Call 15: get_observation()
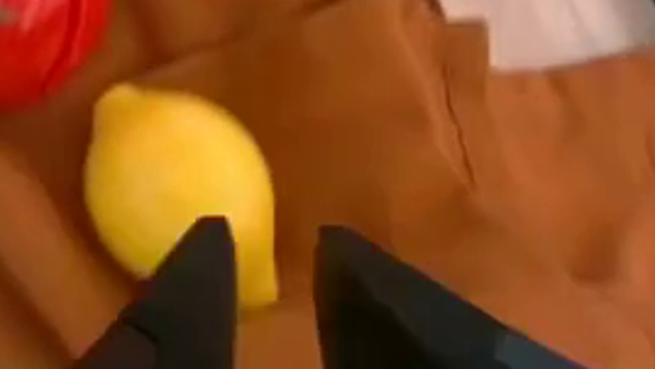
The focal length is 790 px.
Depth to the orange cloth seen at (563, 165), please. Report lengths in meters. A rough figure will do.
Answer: 0.26
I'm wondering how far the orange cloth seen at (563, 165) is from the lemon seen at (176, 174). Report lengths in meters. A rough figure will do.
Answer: 0.13
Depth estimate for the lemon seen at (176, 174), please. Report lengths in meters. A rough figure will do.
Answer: 0.18
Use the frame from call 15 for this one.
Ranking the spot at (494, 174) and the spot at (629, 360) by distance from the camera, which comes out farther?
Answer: spot at (494, 174)
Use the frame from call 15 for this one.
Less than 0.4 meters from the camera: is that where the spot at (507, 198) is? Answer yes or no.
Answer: Yes
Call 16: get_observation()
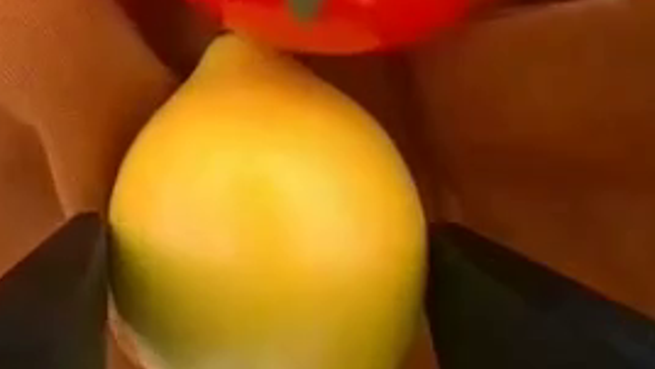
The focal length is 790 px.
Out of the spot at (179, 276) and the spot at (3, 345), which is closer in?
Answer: spot at (3, 345)
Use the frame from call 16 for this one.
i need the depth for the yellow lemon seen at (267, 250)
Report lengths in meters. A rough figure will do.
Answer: 0.09
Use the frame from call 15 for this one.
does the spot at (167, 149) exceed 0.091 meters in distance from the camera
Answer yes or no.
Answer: Yes
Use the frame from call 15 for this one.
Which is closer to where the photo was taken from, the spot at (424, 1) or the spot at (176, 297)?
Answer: spot at (176, 297)
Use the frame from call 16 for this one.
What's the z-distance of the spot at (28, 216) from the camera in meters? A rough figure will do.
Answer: 0.12
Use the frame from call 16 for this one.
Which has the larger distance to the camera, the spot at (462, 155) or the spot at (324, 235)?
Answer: spot at (462, 155)
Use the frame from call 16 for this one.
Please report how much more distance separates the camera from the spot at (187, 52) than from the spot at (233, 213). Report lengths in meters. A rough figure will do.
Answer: 0.04
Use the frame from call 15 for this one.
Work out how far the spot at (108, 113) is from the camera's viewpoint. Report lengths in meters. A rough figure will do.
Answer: 0.18
